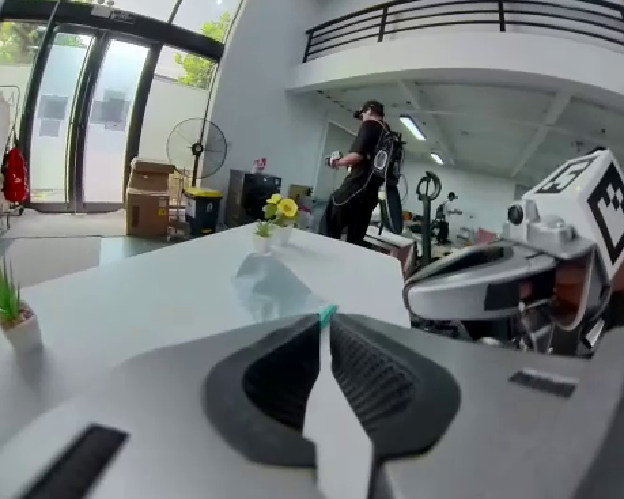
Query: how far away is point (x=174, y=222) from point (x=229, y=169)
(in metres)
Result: 1.12 m.
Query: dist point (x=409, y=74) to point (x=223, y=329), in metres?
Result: 2.65 m.
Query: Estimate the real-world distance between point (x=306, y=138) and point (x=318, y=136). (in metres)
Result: 0.31 m.
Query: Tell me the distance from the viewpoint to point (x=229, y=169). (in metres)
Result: 2.79 m.
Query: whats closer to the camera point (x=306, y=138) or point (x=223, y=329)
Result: Point (x=223, y=329).
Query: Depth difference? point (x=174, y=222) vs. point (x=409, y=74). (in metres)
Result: 0.67 m.
